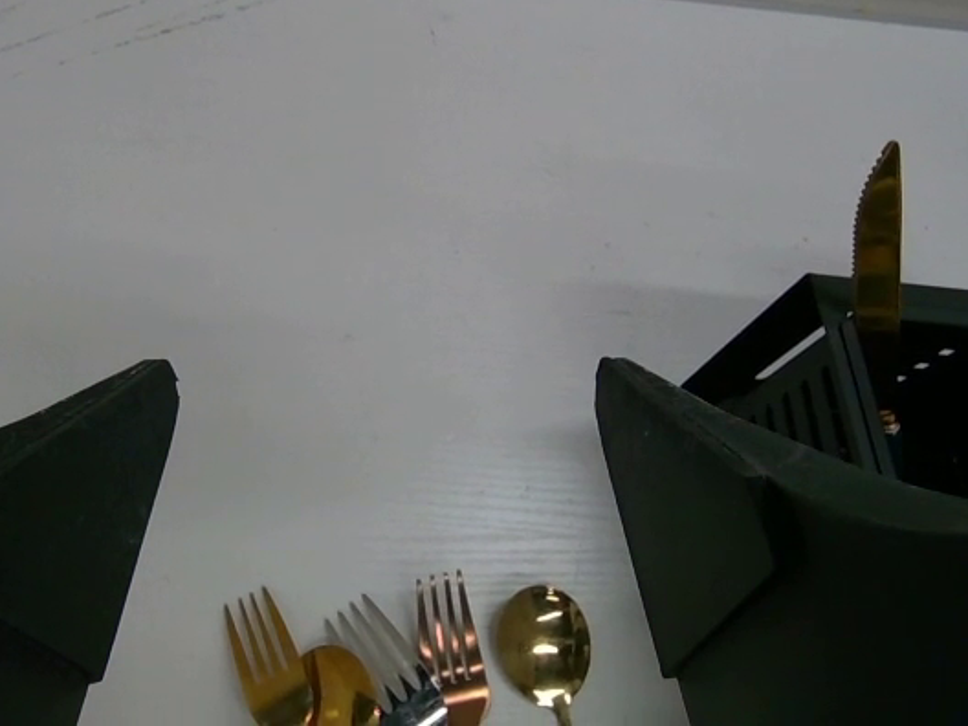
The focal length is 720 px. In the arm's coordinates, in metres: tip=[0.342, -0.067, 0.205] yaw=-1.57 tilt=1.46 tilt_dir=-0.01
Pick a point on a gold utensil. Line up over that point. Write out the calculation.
Gold utensil: at (275, 684)
Spot straight below the gripper: (347, 571)
Offset right in the picture ≈ -0.026 m
Offset up in the picture ≈ -0.045 m
Picture right, in the arm's axes = (cos(yaw), sin(yaw)) = (cos(-1.57), sin(-1.57)) = (0.001, -1.000)
Picture up, in the arm's axes = (-sin(yaw), cos(yaw)) = (1.000, 0.001)
Move = offset right · picture right + offset up · picture up = -0.026 · (0.001, -1.000) + (-0.045) · (1.000, 0.001) = (-0.045, 0.026) m
New position = tip + move = (0.342, -0.067) + (-0.045, 0.026) = (0.297, -0.041) m
Length of the move = √((-0.045)² + 0.026²) = 0.052 m
Lined up already (within 0.02 m)? 0.052 ≥ 0.02, so no
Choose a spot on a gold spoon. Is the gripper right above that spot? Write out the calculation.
Gold spoon: at (543, 635)
Spot straight below the gripper: (347, 571)
Offset right in the picture ≈ 0.079 m
Offset up in the picture ≈ -0.027 m
Picture right, in the arm's axes = (cos(yaw), sin(yaw)) = (cos(-1.57), sin(-1.57)) = (0.001, -1.000)
Picture up, in the arm's axes = (-sin(yaw), cos(yaw)) = (1.000, 0.001)
Move = offset right · picture right + offset up · picture up = 0.079 · (0.001, -1.000) + (-0.027) · (1.000, 0.001) = (-0.027, -0.079) m
New position = tip + move = (0.342, -0.067) + (-0.027, -0.079) = (0.315, -0.146) m
Length of the move = √((-0.027)² + (-0.079)²) = 0.083 m
Lined up (within 0.02 m)? 0.083 ≥ 0.02, so no
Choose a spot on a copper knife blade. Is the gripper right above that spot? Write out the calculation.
Copper knife blade: at (877, 213)
Spot straight below the gripper: (347, 571)
Offset right in the picture ≈ 0.157 m
Offset up in the picture ≈ 0.076 m
Picture right, in the arm's axes = (cos(yaw), sin(yaw)) = (cos(-1.57), sin(-1.57)) = (0.001, -1.000)
Picture up, in the arm's axes = (-sin(yaw), cos(yaw)) = (1.000, 0.001)
Move = offset right · picture right + offset up · picture up = 0.157 · (0.001, -1.000) + 0.076 · (1.000, 0.001) = (0.076, -0.157) m
New position = tip + move = (0.342, -0.067) + (0.076, -0.157) = (0.418, -0.224) m
Length of the move = √(0.076² + (-0.157)²) = 0.174 m
Lined up (within 0.02 m)? 0.174 ≥ 0.02, so no
